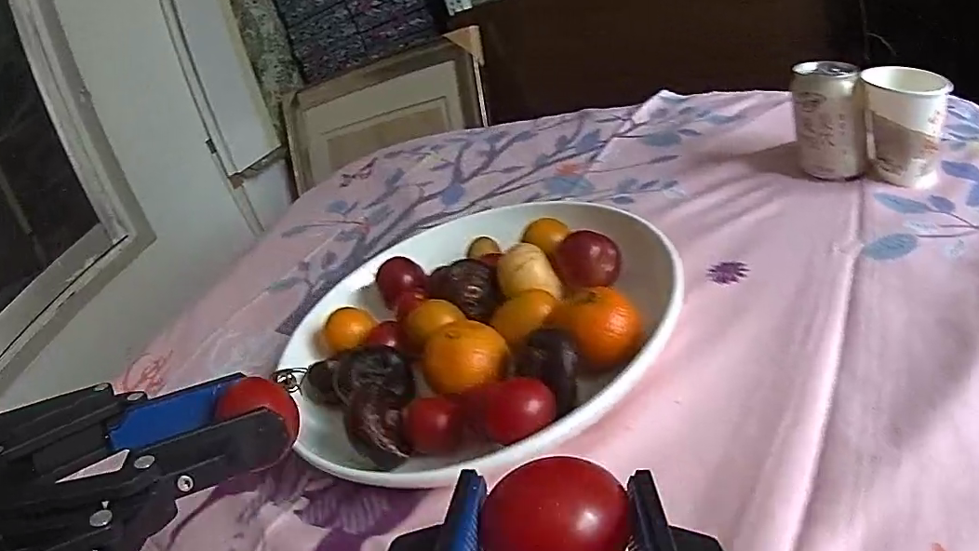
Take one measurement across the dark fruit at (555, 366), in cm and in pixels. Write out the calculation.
Physical size ≈ 3.4 cm
Opposite edges: (526, 338), (576, 386)
Size in pixels = √((576 − 526)² + (386 − 338)²) = 69 px
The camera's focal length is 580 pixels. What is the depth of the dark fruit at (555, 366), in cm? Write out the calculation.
Depth = focal length × physical size ÷ size in pixels = 580 × 3.4 ÷ 69 = 28.6 cm
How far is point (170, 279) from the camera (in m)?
1.240
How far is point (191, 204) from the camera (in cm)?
128.2
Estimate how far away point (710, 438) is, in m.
0.260
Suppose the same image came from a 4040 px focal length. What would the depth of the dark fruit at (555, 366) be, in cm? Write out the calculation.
Depth = focal length × physical size ÷ size in pixels = 4040 × 3.4 ÷ 69 = 199.1 cm
